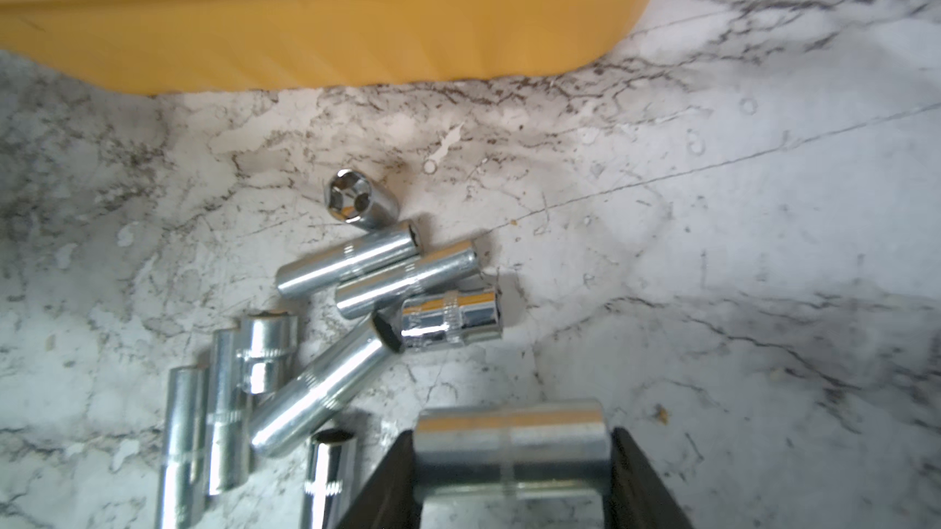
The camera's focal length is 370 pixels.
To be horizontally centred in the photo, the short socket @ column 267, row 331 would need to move right.
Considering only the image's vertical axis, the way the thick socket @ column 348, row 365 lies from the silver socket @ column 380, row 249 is down.
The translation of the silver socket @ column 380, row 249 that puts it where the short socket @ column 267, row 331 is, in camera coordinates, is 0.03 metres to the left, 0.02 metres down and 0.01 metres back.
